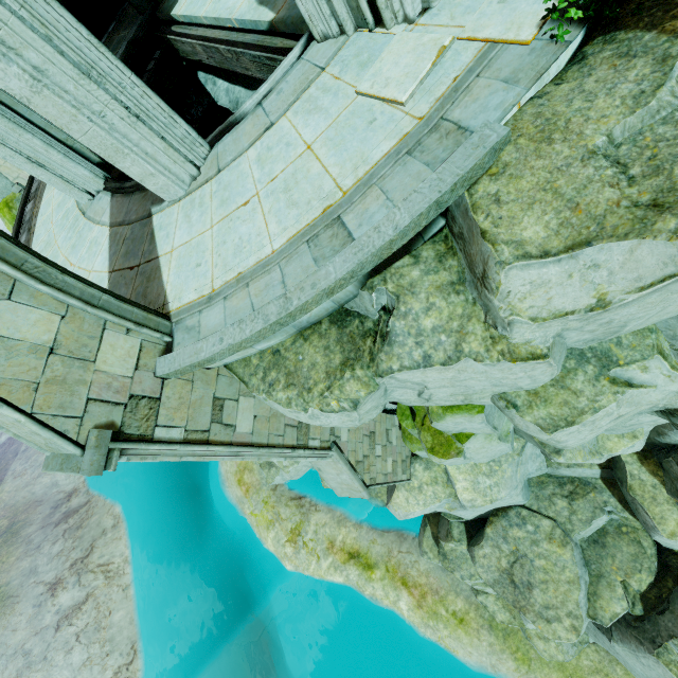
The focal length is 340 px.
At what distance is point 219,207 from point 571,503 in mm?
12184

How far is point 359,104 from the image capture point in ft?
12.8

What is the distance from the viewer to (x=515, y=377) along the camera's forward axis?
348cm

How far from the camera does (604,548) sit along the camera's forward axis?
382 inches

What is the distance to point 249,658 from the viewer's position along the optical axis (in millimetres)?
22516

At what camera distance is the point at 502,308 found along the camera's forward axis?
2.93m

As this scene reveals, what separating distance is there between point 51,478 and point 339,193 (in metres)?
40.9

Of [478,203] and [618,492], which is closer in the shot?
[478,203]

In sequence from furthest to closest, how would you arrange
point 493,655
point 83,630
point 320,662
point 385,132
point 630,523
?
point 83,630 → point 320,662 → point 493,655 → point 630,523 → point 385,132

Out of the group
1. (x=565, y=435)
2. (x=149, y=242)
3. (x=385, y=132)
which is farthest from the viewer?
(x=149, y=242)

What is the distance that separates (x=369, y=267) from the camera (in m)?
3.21

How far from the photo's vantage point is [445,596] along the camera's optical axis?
47.1 ft

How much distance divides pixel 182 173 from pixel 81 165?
3.37 metres

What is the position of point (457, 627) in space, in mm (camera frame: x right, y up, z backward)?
(4840, -11829, -13891)

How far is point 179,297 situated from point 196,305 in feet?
1.44

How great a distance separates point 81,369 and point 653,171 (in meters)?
5.20

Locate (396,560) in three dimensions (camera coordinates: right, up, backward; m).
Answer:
(2.67, -10.28, -15.70)

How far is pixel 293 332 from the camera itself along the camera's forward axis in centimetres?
424

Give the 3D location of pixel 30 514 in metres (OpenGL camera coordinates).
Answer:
(-26.05, -14.79, -28.59)

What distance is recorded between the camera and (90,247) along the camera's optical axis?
21.9 feet

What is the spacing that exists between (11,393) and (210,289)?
6.97 ft

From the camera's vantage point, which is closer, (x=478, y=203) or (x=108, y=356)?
(x=478, y=203)
